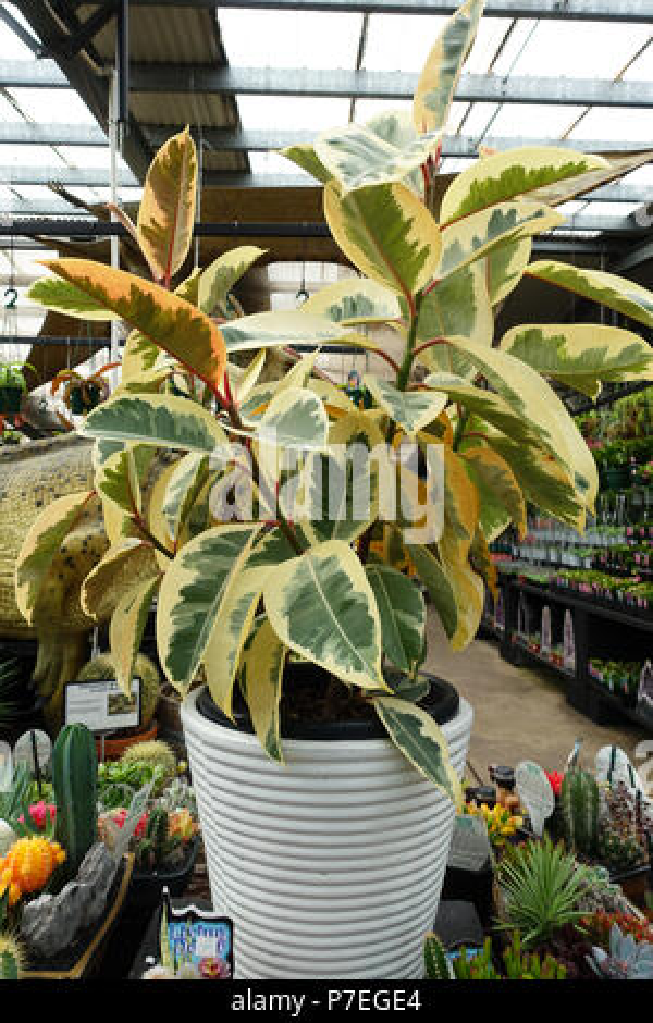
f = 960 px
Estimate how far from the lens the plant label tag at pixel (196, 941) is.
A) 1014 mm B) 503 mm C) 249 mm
A
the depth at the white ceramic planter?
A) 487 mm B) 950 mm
B
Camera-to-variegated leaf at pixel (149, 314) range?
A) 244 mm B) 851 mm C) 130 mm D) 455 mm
B
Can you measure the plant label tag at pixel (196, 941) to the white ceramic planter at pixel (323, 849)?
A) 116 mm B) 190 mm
B
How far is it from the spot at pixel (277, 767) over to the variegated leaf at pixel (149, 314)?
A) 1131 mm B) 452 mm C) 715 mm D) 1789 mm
B
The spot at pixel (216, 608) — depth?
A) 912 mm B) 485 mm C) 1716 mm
A
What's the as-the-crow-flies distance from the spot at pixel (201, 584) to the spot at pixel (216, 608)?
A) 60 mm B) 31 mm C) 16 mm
B
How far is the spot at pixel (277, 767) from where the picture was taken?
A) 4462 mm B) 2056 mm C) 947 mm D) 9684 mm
C
